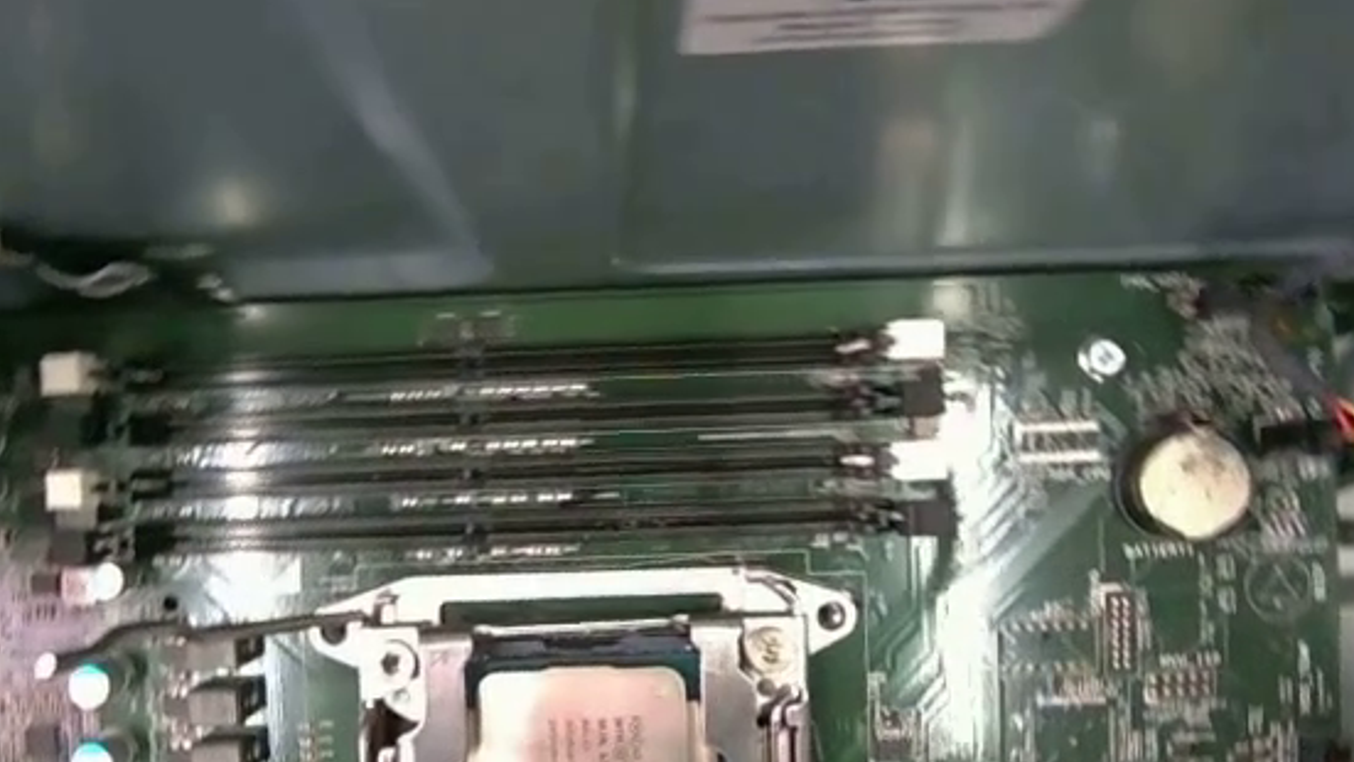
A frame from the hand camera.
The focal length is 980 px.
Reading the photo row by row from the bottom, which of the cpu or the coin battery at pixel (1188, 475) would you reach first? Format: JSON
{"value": "the cpu"}
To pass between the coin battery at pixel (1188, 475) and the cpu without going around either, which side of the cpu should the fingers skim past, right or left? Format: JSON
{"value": "right"}
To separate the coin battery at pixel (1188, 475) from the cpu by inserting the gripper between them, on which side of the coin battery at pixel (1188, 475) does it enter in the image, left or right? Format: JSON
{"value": "left"}
